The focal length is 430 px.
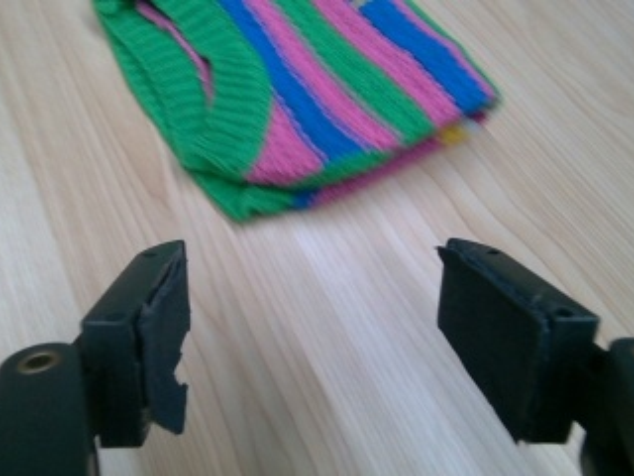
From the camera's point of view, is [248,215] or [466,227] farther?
[466,227]

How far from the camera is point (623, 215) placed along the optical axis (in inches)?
8.14

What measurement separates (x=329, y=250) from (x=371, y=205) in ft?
0.092

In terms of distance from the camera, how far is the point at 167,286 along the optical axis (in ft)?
0.259

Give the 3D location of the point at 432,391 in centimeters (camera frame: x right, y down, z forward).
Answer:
(3.9, 5.2, 14.9)

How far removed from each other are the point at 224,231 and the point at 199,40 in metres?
0.092

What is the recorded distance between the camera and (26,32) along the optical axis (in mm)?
172

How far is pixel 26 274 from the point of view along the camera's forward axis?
13.2 centimetres

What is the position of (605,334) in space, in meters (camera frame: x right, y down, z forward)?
(0.112, 0.037, 0.177)

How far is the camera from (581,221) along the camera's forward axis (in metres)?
0.200

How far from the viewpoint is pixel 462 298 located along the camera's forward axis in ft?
0.303

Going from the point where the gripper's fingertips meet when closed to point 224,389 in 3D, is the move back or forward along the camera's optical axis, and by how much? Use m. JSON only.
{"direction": "forward", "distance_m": 0.021}

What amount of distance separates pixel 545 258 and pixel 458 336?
0.363 ft

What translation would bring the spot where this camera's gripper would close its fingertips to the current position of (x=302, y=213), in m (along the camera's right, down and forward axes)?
(-0.005, -0.016, 0.054)

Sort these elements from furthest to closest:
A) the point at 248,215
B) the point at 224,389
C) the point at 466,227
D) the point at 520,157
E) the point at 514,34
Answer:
the point at 514,34
the point at 520,157
the point at 466,227
the point at 248,215
the point at 224,389

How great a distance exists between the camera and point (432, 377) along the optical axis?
15.1cm

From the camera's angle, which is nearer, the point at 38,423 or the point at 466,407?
the point at 38,423

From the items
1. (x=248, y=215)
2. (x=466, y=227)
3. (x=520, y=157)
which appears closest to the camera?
(x=248, y=215)

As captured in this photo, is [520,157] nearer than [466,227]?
No

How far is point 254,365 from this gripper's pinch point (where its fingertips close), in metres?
0.048

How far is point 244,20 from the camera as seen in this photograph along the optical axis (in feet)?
0.643

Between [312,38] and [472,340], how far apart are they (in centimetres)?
16.1

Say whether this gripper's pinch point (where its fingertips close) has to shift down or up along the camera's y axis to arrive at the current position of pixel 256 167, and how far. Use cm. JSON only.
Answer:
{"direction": "up", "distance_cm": 3.3}

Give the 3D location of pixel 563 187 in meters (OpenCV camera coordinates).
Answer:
(0.112, -0.023, 0.206)

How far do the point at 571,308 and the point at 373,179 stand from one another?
0.117 metres

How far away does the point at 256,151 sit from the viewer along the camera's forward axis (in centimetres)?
16.4

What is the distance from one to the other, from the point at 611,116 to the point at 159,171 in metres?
0.229
